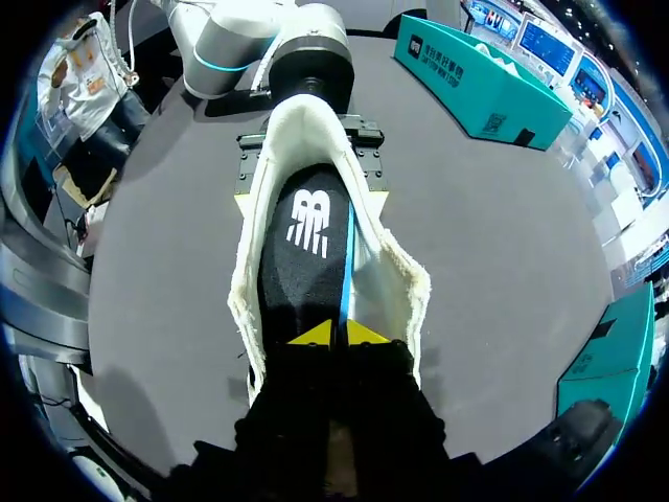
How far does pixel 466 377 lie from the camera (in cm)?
15.2

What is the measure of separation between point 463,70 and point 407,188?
25.9 centimetres

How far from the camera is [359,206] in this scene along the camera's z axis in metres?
0.121

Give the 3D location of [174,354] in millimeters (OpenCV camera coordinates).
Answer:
(-155, 107, 149)

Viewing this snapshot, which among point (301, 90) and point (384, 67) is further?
point (384, 67)

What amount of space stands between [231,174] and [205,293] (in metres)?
0.141

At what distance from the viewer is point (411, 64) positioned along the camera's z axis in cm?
37.0

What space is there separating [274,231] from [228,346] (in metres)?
0.113

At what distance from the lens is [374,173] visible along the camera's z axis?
0.179 metres

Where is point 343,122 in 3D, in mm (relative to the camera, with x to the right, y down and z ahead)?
(6, -104, 175)

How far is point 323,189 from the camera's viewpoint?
0.144 meters

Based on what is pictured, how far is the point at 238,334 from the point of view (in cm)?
16.4

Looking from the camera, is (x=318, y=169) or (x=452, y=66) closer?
(x=318, y=169)

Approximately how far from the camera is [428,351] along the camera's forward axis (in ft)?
0.538

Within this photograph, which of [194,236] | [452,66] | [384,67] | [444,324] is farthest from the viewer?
[384,67]

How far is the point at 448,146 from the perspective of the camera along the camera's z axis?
274 mm

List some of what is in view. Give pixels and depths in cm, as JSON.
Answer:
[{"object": "black insole", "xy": [308, 241], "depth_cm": 13.7}]
